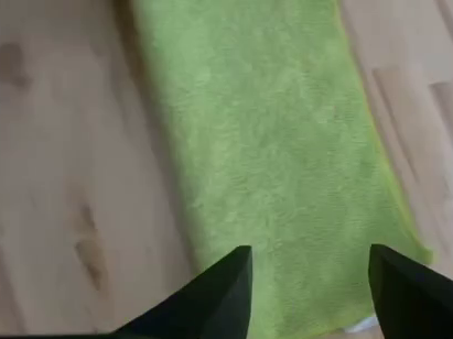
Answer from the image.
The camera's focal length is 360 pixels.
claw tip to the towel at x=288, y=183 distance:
141 millimeters
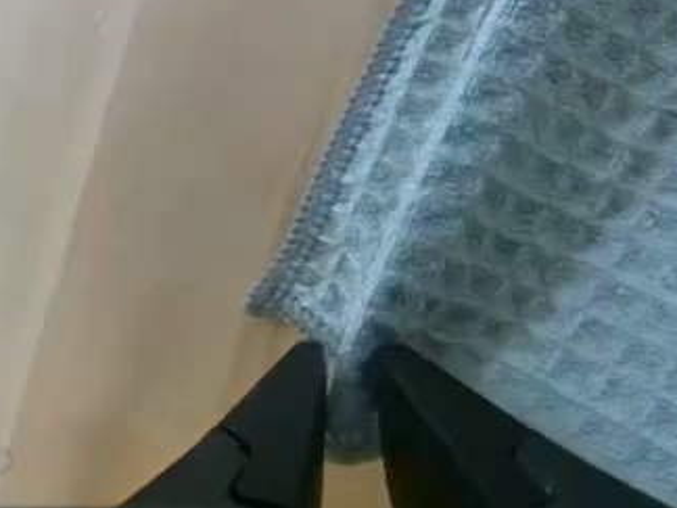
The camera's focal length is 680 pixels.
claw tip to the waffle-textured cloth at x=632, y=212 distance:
50 millimeters
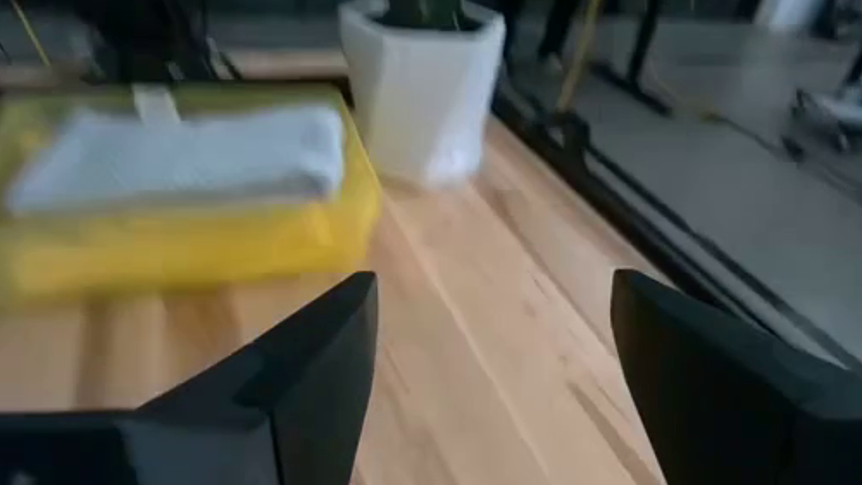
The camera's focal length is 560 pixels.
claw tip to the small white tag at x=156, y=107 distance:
377 millimeters
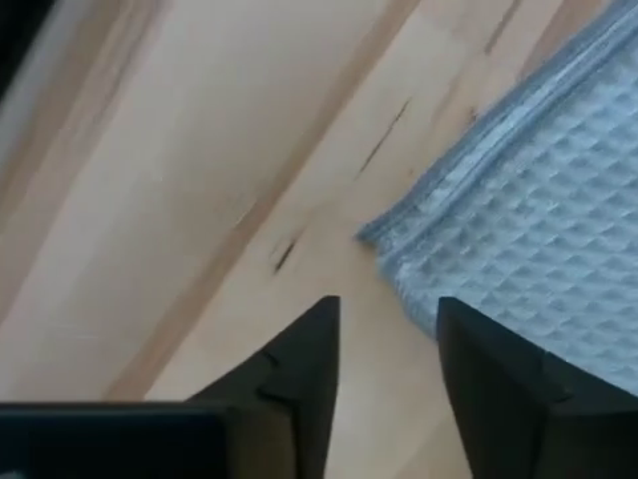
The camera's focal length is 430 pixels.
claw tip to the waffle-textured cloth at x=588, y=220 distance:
66 millimeters
